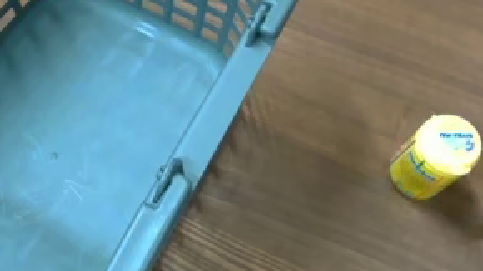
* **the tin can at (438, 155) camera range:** 47.8 centimetres
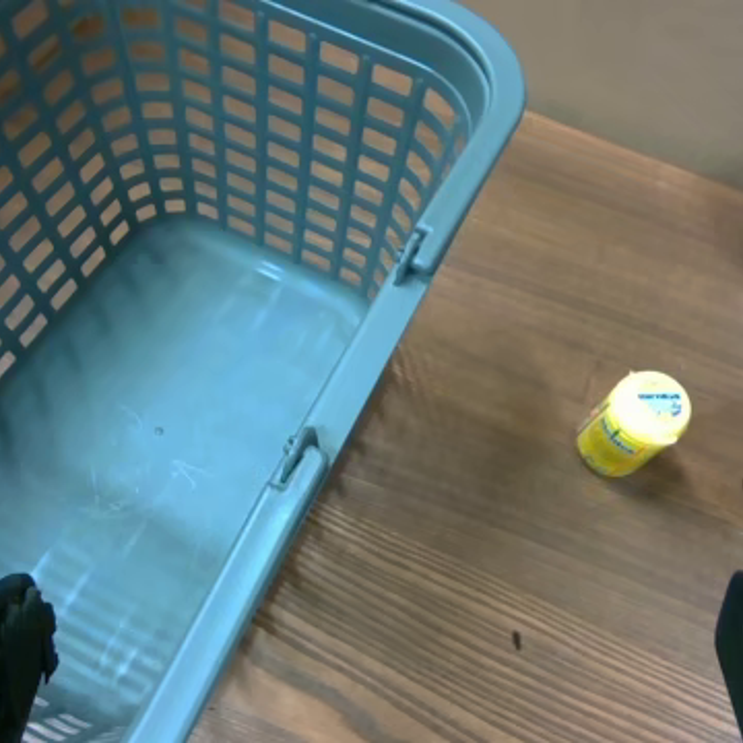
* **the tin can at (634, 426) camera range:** 47.7 centimetres
